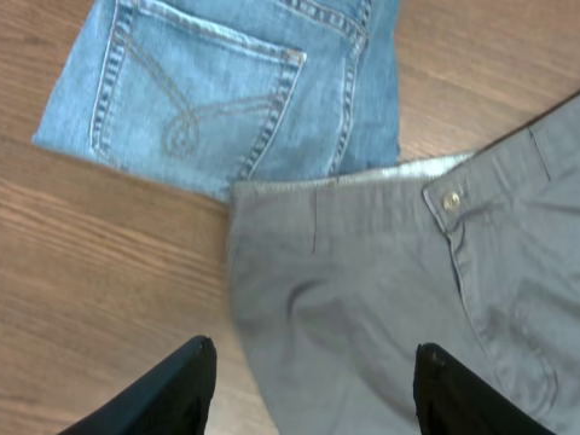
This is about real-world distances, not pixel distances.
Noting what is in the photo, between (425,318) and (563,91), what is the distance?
231 mm

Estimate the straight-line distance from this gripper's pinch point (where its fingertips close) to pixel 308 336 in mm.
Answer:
247

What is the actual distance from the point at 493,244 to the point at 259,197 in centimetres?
20.6

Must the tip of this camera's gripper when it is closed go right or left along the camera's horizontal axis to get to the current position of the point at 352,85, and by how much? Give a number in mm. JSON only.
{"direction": "right", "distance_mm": 40}

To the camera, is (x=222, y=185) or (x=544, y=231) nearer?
(x=222, y=185)

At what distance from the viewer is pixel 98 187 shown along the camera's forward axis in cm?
33.8

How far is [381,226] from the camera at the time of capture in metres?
0.33

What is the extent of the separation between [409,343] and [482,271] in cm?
8.9

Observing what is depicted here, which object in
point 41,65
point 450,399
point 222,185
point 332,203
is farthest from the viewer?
point 41,65

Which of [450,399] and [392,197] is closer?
[450,399]

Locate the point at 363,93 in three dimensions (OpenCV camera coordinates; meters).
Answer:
(0.059, -0.099, 0.312)

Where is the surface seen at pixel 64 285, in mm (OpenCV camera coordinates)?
(-188, 57, 339)

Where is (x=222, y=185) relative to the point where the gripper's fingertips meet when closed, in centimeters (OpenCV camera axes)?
(-5.3, -5.7, 18.6)

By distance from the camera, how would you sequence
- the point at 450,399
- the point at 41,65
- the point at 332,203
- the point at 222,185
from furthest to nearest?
the point at 41,65 > the point at 332,203 > the point at 222,185 > the point at 450,399

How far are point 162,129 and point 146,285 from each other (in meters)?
0.13

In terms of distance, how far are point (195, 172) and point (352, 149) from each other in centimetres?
12.1

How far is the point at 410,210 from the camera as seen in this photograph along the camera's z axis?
32.9cm

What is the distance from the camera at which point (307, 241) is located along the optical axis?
332mm

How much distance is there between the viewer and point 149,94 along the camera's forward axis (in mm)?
285

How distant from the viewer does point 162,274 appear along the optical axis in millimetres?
336

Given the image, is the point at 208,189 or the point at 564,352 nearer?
the point at 208,189

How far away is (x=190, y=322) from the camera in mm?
336

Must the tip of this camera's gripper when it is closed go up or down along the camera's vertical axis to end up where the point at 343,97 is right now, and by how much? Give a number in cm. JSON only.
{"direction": "up", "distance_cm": 12.2}

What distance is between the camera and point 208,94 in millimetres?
292

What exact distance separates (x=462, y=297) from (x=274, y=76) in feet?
0.78

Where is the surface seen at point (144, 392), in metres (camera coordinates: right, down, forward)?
(-0.024, 0.029, 0.067)

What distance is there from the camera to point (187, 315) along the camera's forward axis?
0.34m
